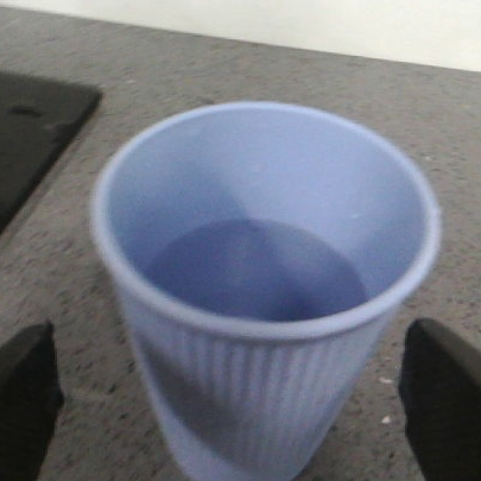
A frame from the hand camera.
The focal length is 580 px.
Q1. From the fingertips, how far forward (along the gripper axis) is the pale blue ribbed cup at (248, 391)? I need it in cm. Round it. Return JSON.
A1. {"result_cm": 1}

